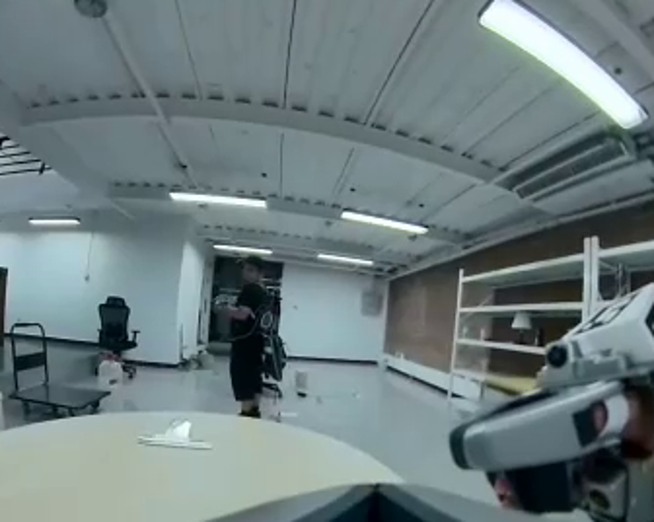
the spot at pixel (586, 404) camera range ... 0.10 metres.
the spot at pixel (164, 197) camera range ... 4.22 metres.
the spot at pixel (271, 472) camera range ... 0.49 metres.
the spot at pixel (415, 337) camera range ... 4.96 metres.
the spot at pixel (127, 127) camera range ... 2.79 metres.
